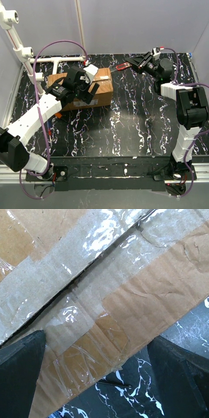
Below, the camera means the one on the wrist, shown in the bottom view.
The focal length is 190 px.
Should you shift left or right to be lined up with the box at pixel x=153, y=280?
Right
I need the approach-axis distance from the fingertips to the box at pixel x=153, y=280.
5 mm
